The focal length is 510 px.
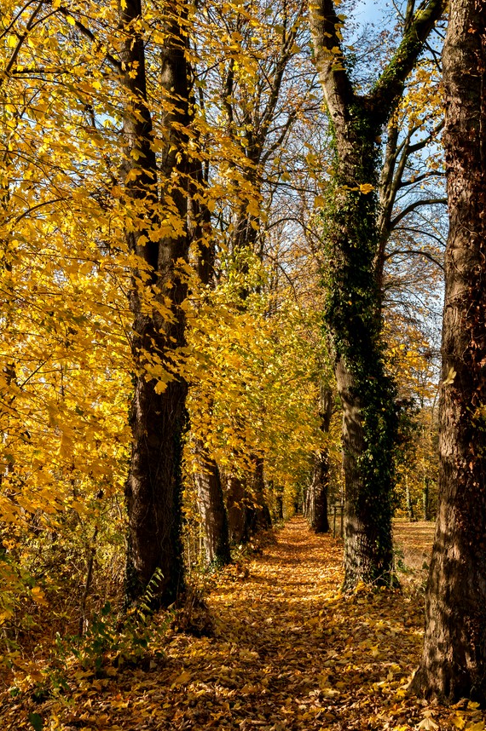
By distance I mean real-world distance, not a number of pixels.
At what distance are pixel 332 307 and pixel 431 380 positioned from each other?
8668 mm

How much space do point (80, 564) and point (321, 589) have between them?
13.3ft

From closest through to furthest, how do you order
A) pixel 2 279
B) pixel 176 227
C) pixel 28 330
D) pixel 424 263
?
pixel 2 279 → pixel 176 227 → pixel 28 330 → pixel 424 263

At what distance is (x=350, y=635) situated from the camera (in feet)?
19.4

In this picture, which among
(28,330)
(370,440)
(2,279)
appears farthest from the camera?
(370,440)

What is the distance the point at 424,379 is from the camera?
50.0ft

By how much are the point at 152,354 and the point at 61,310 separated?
5.37 feet

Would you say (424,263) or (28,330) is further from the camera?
(424,263)

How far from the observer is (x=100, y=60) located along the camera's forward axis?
5.56 metres

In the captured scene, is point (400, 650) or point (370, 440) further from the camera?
point (370, 440)

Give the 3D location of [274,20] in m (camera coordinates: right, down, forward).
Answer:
(0.69, -7.59, 11.34)

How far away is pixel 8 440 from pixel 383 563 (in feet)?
17.3

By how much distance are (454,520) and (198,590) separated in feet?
12.4

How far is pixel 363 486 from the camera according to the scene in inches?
292

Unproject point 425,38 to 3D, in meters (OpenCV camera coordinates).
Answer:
(2.92, -5.22, 8.22)

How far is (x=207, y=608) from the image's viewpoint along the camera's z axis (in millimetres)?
6320

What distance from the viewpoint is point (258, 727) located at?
395 centimetres

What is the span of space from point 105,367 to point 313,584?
5.47m

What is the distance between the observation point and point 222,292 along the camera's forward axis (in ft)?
33.0

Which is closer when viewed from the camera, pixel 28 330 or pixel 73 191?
pixel 73 191

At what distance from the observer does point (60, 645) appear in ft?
15.1

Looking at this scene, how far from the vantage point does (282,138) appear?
11485mm

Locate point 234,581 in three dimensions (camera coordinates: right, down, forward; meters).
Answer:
(-0.17, 4.21, 9.96)
